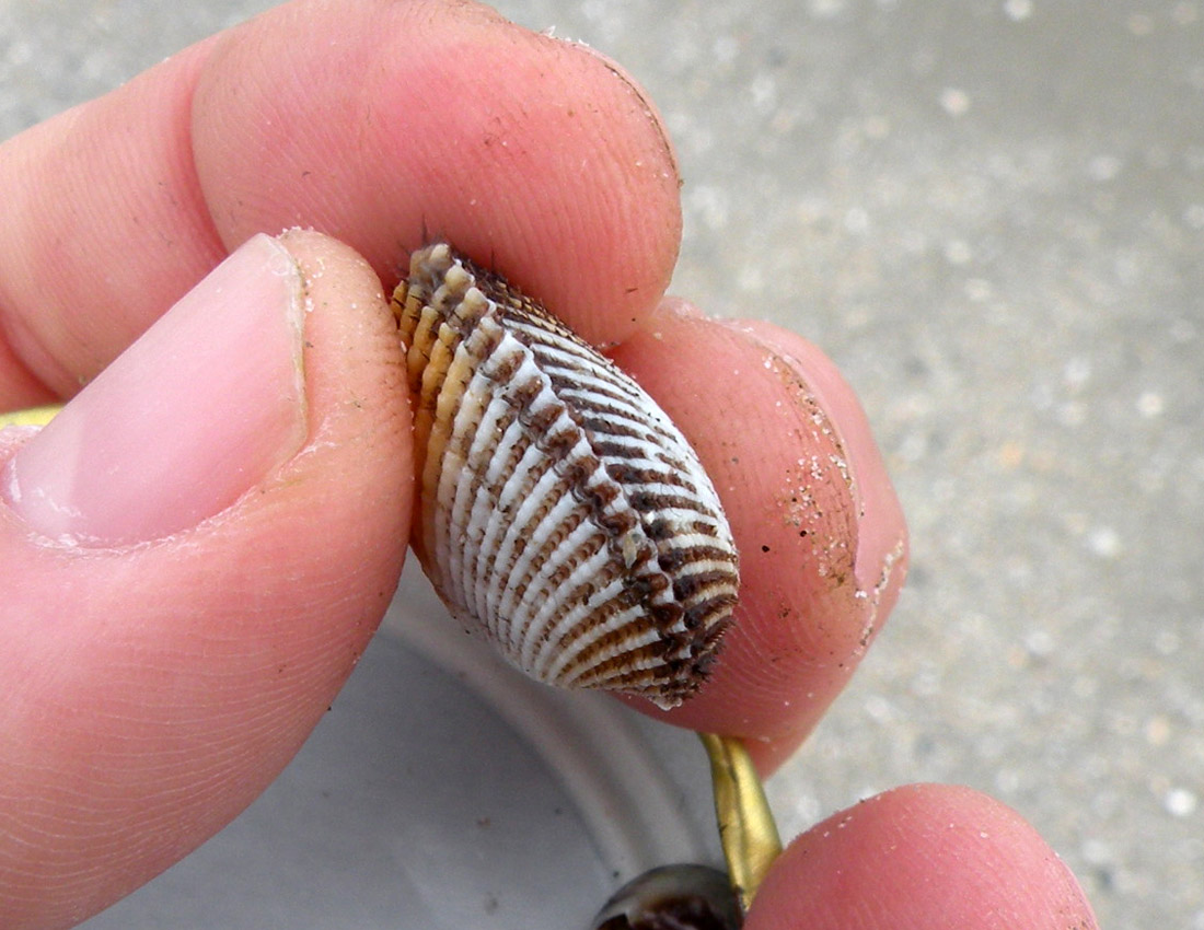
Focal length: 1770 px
What's the camera depth reading for the brown striped shell at (x=558, y=492) (millimetres)?
Answer:
I'd say 94 millimetres.
What is the direct line distance between the brown striped shell at (x=558, y=492) and point (x=682, y=360) (millimetres)?
Answer:
About 24 millimetres.
Is point (x=3, y=176) nearer to the camera than point (x=629, y=211), or the other way round?
Answer:
Point (x=629, y=211), I think.
Give me the range from the camera to point (x=682, y=360). I need it in millimetres.
Answer:
Around 115 millimetres.
